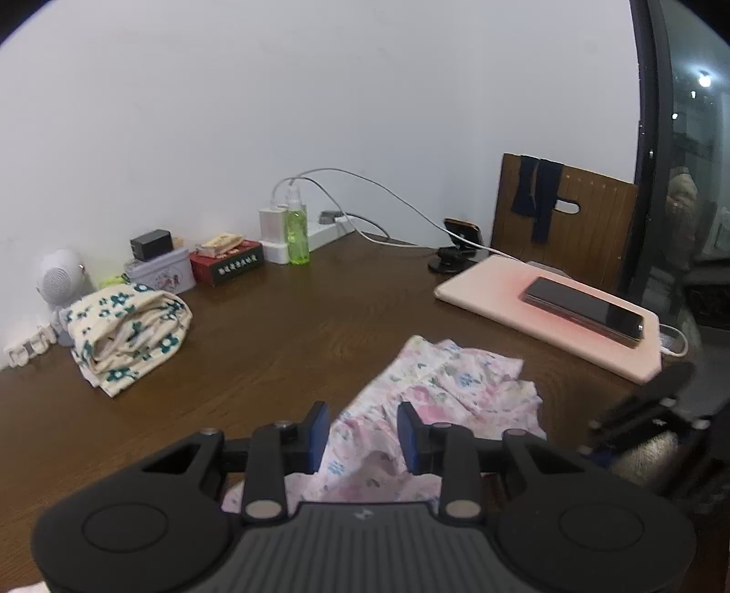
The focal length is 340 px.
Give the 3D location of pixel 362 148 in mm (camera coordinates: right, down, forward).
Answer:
(-7, -416, 714)

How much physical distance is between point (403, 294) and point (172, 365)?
29.0 cm

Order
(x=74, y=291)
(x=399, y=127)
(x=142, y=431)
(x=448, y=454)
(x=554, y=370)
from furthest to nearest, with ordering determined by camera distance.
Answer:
(x=399, y=127), (x=74, y=291), (x=554, y=370), (x=142, y=431), (x=448, y=454)

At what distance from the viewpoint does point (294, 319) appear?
1.278 ft

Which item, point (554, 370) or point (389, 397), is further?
point (554, 370)

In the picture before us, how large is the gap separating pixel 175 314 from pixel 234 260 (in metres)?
0.179

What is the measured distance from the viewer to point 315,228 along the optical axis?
2.013 feet

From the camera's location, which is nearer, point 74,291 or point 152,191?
point 74,291

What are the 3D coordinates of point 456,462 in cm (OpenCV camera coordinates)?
(2.3, 3.5, 8.0)

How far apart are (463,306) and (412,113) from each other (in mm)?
672

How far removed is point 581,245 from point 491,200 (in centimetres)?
41.6

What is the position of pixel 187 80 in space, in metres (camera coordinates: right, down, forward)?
(-0.296, -0.411, 0.395)

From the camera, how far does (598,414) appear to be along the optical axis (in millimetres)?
243

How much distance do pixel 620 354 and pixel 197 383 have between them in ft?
1.452

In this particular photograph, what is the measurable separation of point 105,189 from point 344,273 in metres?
0.409

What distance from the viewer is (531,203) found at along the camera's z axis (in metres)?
0.806

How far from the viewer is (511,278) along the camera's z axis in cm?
45.2

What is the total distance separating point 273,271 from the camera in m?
0.514

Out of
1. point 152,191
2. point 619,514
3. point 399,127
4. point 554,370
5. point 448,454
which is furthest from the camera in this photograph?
point 399,127

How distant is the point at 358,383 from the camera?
0.966ft

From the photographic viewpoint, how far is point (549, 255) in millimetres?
835

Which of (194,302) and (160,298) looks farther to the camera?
(194,302)

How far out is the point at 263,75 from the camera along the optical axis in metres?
0.485
